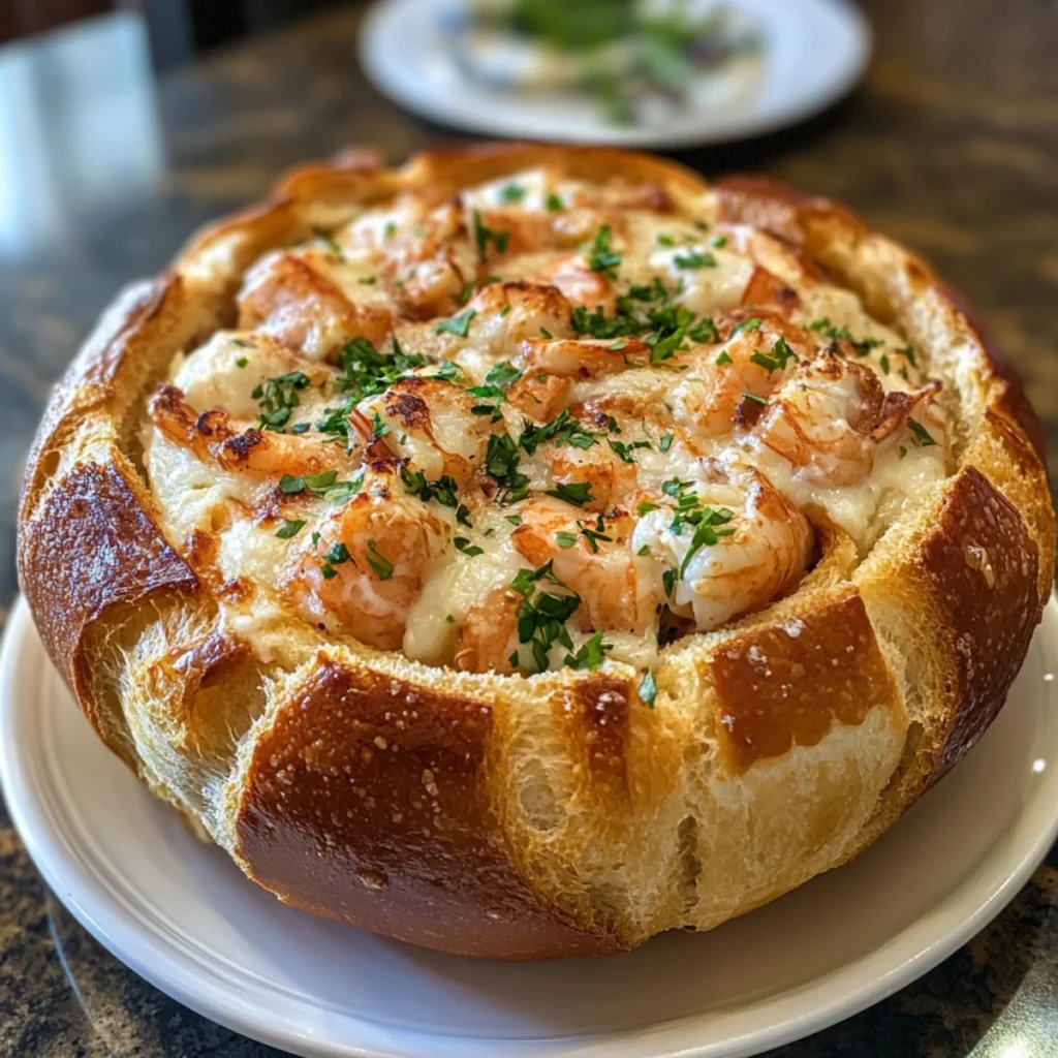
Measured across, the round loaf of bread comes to 21.8 cm.
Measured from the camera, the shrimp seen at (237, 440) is 40.2 cm away.
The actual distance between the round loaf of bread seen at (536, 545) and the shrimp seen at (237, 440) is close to 7.4 cm.
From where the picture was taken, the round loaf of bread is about 37.7 cm away.
